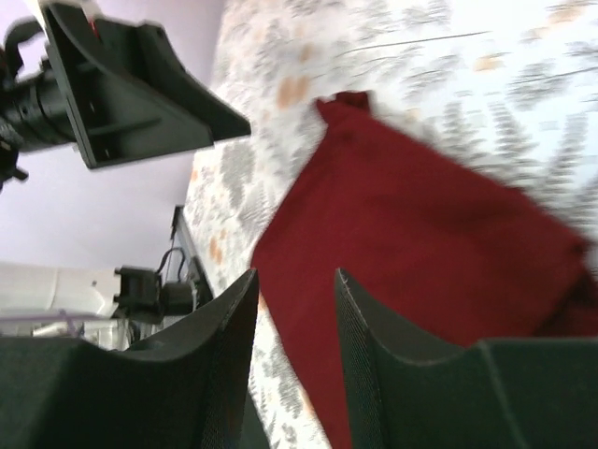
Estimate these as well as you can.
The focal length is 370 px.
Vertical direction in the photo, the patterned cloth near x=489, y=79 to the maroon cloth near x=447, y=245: down.
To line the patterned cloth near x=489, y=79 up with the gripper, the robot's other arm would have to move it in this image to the left.
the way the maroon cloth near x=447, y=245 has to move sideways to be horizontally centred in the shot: left.
